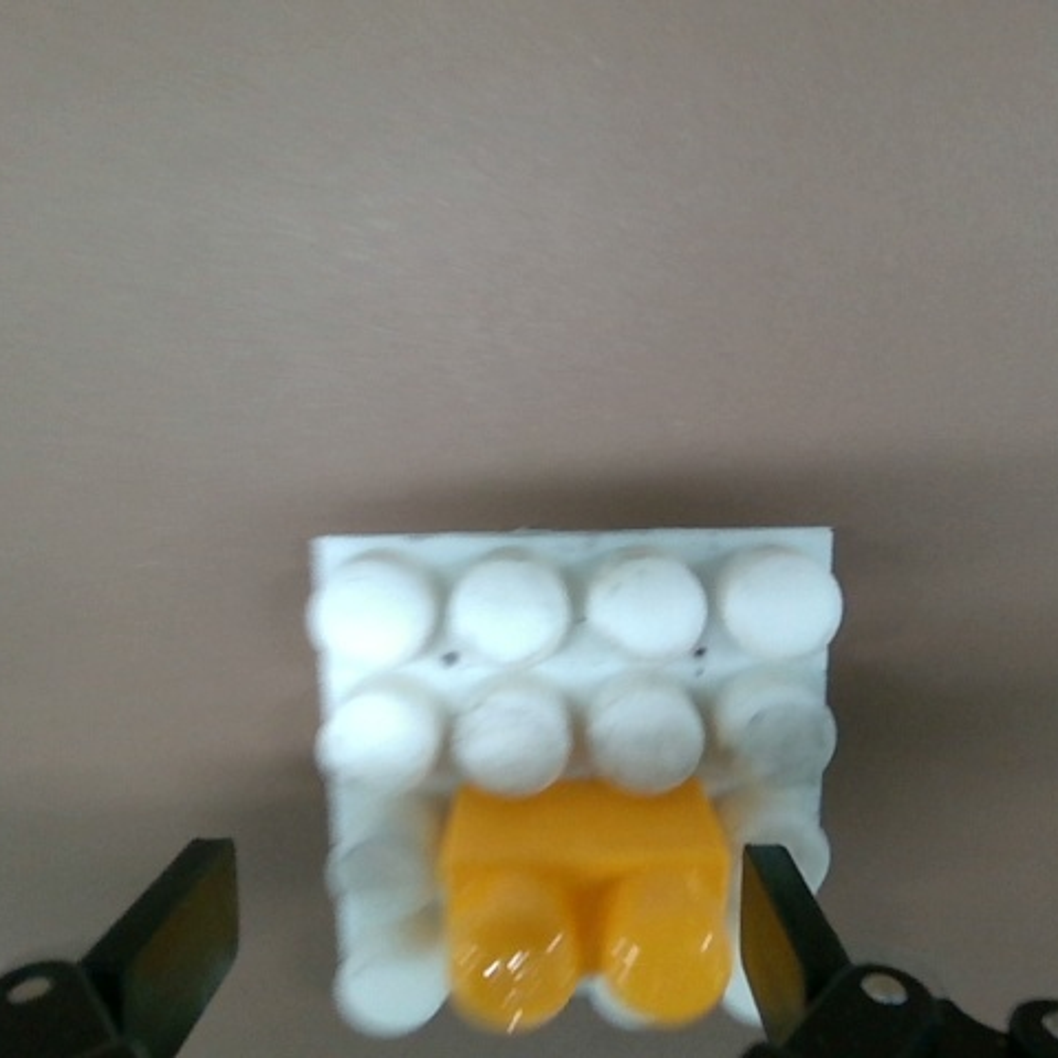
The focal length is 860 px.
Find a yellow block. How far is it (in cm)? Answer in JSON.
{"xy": [576, 880], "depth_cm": 18.5}
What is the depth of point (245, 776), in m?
0.228
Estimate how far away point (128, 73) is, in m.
0.196
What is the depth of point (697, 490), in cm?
21.7
